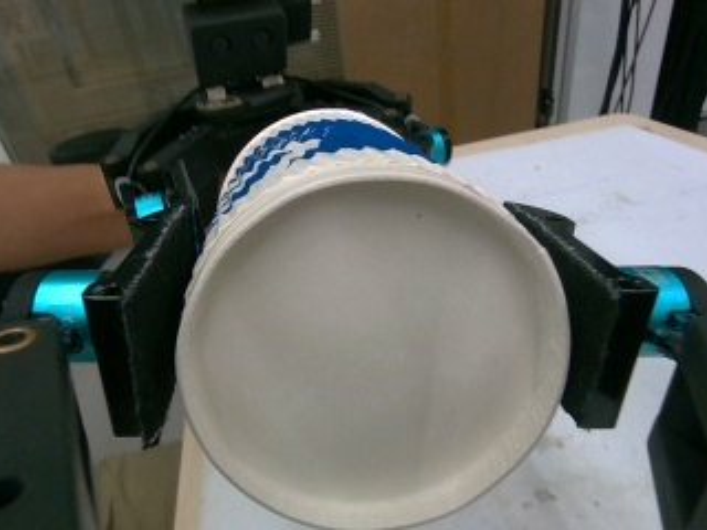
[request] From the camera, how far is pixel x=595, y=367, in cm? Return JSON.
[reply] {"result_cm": 7.8}
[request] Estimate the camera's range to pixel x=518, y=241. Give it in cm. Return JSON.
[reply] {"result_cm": 7.1}
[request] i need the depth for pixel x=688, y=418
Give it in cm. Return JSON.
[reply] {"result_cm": 7.1}
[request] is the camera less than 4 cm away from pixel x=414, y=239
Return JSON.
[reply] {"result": false}
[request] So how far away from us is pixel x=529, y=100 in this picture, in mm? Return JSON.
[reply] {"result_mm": 1947}
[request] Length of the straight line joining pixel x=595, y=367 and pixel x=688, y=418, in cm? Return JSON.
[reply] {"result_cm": 1.3}
